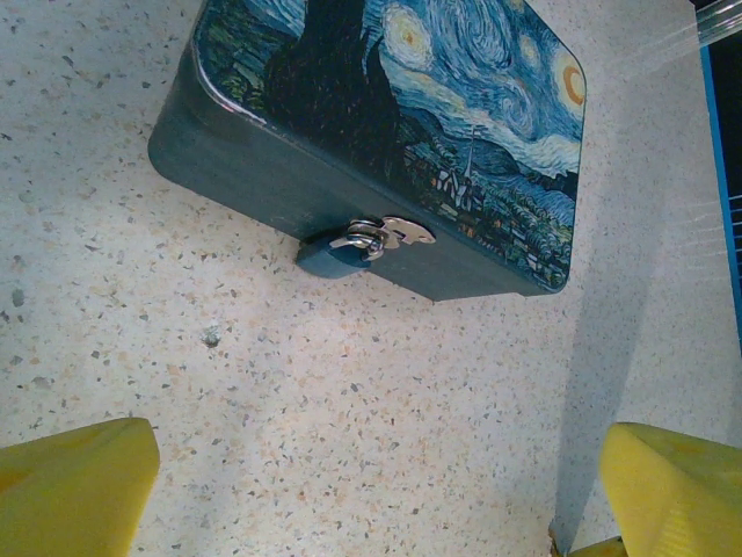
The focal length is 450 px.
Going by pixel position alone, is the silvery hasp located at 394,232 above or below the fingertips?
above

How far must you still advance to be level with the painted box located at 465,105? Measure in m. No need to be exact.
~0.12 m

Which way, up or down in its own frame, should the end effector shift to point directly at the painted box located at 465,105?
up

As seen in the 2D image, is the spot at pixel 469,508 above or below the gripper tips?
below

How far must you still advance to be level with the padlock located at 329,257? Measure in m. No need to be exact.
~0.11 m

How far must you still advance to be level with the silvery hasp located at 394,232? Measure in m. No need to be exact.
~0.09 m

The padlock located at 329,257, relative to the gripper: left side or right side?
left

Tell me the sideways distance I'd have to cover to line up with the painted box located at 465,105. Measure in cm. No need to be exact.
3 cm right

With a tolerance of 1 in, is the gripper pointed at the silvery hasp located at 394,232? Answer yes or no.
yes

